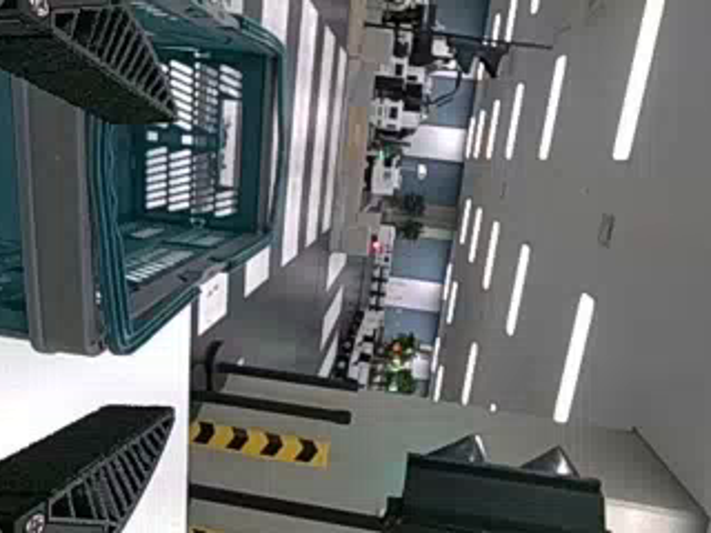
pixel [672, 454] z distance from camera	2696mm.
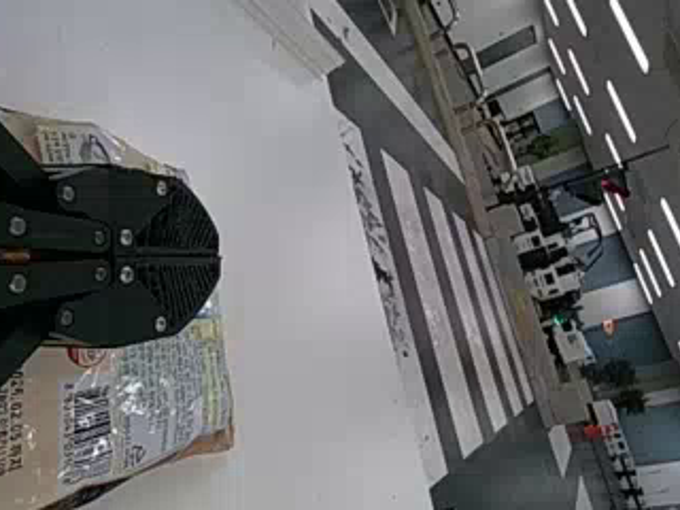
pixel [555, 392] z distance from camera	6025mm.
